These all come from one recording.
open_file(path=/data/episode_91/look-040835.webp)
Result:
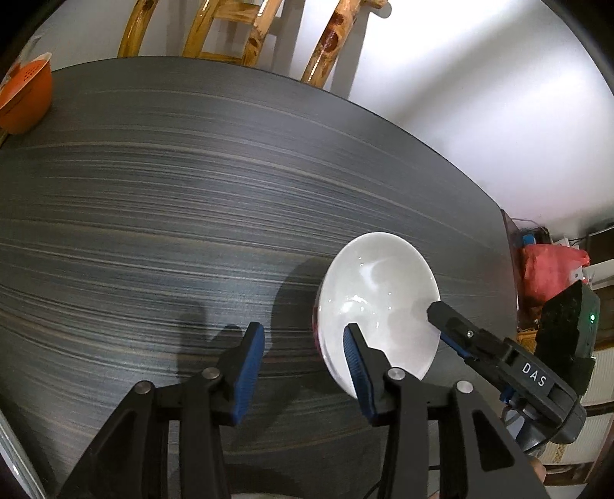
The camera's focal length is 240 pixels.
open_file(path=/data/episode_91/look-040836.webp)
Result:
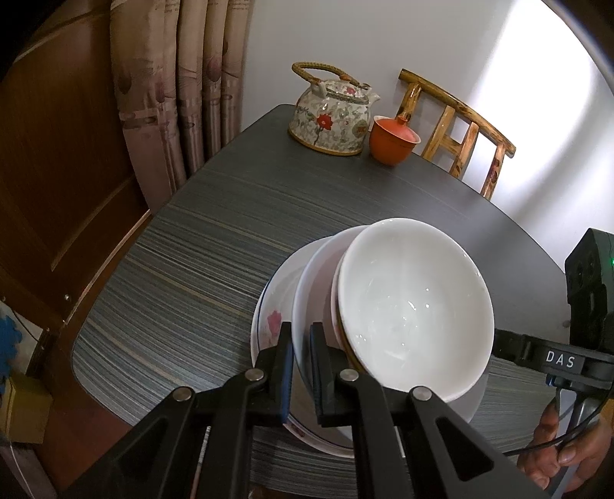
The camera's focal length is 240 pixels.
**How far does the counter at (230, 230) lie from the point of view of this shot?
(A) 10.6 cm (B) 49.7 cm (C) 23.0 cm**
C

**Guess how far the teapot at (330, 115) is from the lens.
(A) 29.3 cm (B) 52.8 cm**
A

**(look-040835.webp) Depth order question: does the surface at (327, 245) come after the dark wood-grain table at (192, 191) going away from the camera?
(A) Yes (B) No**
A

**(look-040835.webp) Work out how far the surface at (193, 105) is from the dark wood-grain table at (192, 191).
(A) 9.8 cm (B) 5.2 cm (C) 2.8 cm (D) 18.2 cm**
A

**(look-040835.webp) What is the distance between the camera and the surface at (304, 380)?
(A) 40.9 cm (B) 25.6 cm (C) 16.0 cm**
C

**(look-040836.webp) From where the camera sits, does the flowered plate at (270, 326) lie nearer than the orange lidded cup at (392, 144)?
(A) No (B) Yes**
B

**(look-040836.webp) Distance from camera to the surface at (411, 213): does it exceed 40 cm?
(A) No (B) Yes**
A

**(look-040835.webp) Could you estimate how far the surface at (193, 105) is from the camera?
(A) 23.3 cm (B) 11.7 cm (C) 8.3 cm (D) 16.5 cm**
D

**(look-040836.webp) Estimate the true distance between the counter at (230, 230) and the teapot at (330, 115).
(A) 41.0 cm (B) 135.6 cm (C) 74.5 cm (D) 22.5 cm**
D

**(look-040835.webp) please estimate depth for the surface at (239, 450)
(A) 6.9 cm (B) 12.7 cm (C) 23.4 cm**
B

